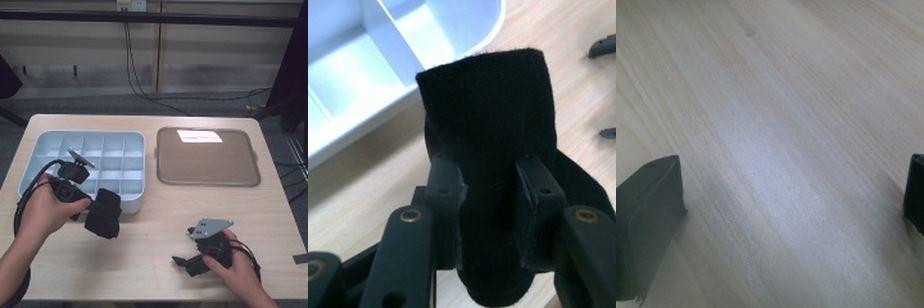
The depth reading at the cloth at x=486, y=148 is 8.8 centimeters.
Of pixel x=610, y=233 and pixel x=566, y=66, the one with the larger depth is pixel x=566, y=66.
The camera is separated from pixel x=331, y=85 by 19.9 centimeters.
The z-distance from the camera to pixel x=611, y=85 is 29.7 centimeters.
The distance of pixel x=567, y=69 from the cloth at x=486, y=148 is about 22.9 centimeters.
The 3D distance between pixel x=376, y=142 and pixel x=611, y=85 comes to 24.8 centimeters.
